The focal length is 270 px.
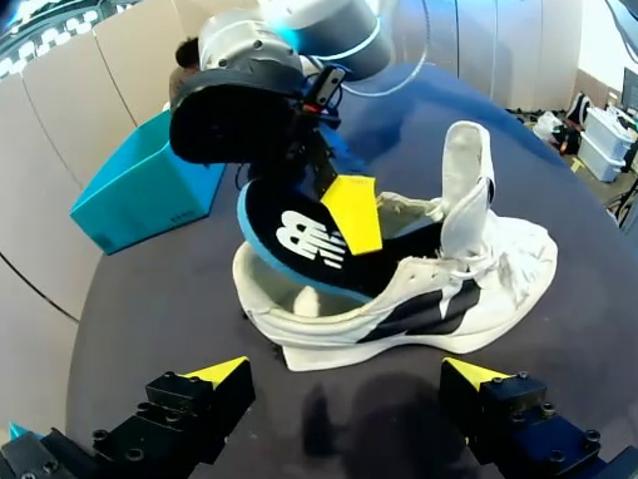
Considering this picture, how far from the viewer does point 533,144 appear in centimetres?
35.7

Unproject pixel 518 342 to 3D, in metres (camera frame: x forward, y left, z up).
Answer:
(0.179, -0.182, -0.093)

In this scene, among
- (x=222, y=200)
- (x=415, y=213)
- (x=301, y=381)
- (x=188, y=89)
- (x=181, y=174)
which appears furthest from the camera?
(x=222, y=200)

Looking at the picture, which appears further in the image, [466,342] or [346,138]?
[346,138]

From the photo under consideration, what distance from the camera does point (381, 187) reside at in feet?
1.161

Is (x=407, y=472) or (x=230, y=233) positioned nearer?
(x=407, y=472)

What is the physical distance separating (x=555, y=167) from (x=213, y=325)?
57.4cm

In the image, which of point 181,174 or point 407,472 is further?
point 181,174

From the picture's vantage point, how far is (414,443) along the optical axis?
155 mm

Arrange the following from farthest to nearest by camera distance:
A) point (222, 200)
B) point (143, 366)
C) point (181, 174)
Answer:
point (222, 200) > point (181, 174) > point (143, 366)

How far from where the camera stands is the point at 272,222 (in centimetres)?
14.1

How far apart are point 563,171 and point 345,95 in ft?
1.788

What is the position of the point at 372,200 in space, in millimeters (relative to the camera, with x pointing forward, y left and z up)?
(132, -27, 20)

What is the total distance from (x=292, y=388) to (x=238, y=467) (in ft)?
0.329

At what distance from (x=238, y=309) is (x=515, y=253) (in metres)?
0.280

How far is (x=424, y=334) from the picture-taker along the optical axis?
184mm

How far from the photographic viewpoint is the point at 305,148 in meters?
0.164

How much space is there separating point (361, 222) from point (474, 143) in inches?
2.83

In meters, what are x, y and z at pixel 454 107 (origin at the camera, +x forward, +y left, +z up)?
(0.490, -0.294, 0.308)

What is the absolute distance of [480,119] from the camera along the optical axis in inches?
17.23

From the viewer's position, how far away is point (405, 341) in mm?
196

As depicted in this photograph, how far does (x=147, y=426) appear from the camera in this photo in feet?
0.152

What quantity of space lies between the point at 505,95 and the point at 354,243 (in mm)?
2629
